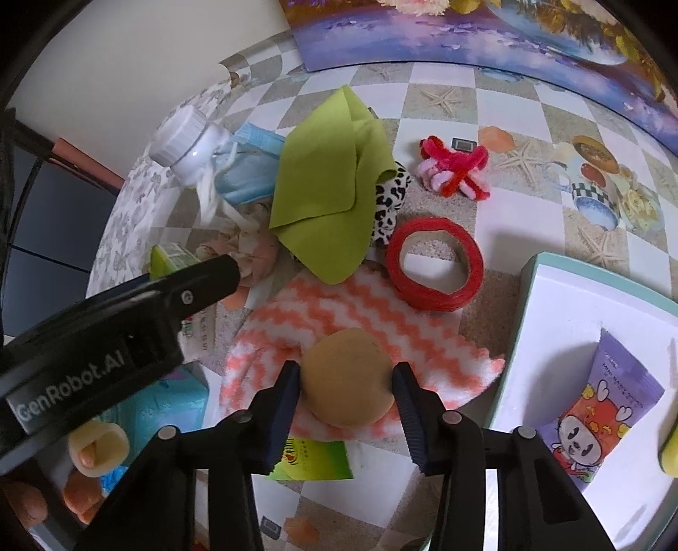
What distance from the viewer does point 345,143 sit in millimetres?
123

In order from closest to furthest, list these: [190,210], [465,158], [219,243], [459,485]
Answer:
1. [459,485]
2. [465,158]
3. [219,243]
4. [190,210]

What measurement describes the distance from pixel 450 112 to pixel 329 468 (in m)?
0.273

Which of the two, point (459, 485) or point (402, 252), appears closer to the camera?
point (459, 485)

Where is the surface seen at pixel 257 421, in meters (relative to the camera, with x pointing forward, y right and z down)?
(0.074, -0.028, 0.040)

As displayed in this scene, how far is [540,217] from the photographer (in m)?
0.129

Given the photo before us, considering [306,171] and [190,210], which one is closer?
[306,171]

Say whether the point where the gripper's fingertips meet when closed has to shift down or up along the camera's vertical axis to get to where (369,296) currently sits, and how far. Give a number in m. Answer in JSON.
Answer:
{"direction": "up", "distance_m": 0.038}

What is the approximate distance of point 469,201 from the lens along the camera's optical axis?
14.8 cm

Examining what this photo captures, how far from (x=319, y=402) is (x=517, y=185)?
0.598 ft

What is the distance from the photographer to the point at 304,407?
0.397 feet

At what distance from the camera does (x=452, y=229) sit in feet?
0.445

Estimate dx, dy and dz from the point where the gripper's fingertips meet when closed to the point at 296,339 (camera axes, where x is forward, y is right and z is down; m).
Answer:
(0.008, -0.026, -0.015)

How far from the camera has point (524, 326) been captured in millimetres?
122

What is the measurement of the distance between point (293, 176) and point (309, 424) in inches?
5.52

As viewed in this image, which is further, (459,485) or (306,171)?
(306,171)

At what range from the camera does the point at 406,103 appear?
0.588 feet

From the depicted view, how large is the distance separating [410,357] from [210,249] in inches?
6.41

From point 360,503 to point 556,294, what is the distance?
0.592 feet

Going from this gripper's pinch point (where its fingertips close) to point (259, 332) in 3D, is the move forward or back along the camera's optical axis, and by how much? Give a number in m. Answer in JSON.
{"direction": "forward", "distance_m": 0.020}

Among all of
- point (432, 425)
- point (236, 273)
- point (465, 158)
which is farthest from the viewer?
point (465, 158)

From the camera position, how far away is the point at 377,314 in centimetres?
15.3

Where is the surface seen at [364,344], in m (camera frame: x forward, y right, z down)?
(0.117, 0.009, 0.021)

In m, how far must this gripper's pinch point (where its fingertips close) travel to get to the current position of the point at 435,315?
0.060

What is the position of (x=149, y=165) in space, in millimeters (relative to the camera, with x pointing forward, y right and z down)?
(355, -382, -262)

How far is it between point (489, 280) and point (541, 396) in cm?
7.7

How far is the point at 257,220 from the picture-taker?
6.70 inches
